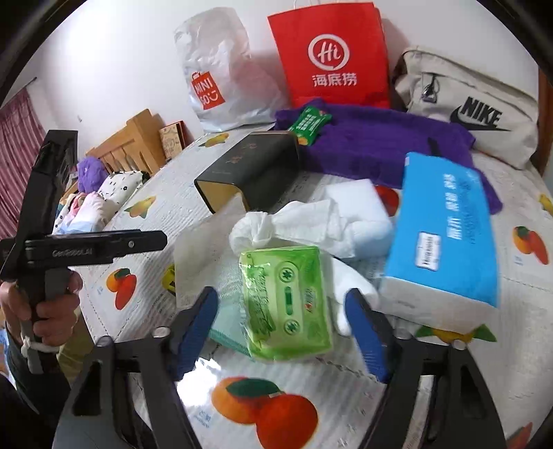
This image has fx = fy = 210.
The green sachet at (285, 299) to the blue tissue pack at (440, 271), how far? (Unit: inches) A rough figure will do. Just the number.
4
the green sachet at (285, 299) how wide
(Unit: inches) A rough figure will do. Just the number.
2
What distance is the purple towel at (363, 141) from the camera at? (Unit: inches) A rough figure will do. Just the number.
12
